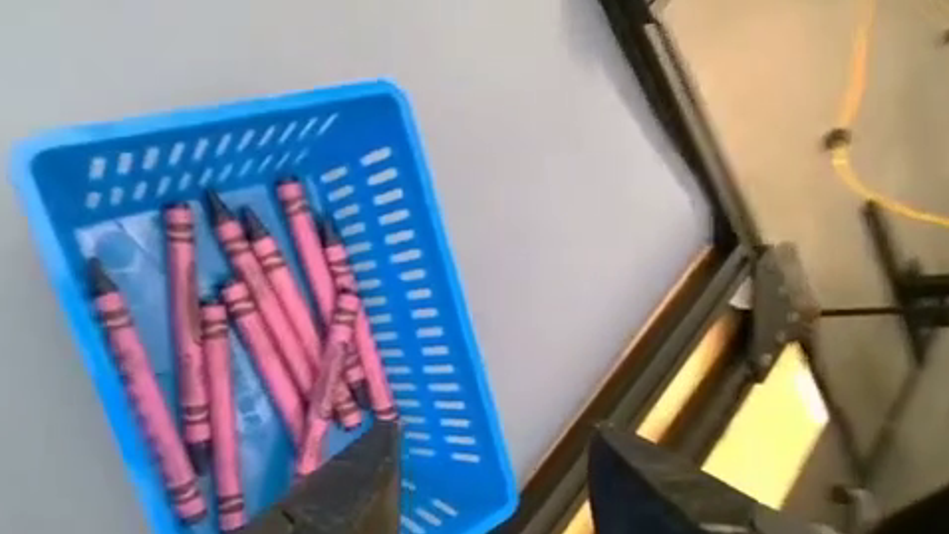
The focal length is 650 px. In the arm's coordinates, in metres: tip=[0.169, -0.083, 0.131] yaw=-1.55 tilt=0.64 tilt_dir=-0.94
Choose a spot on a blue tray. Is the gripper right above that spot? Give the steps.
Blue tray: at (282, 334)
Spot straight below the gripper: (257, 397)
Gap right in the image: about 0.007 m
Gap up in the image: about 0.023 m
Image right, in the arm's axes = (cos(yaw), sin(yaw)) = (cos(-1.55), sin(-1.55)) = (0.021, -1.000)
Image up, in the arm's axes = (-sin(yaw), cos(yaw)) = (1.000, 0.021)
Move = gap right * image right + gap up * image up = 0.007 * (0.021, -1.000) + 0.023 * (1.000, 0.021) = (0.023, -0.007) m
Target = tip + move = (0.169, -0.083) + (0.023, -0.007) = (0.192, -0.090) m
Distance to move = sqrt(0.023^2 + (-0.007)^2) = 0.024 m
Lined up (within 0.02 m)? 0.024 >= 0.02, so no
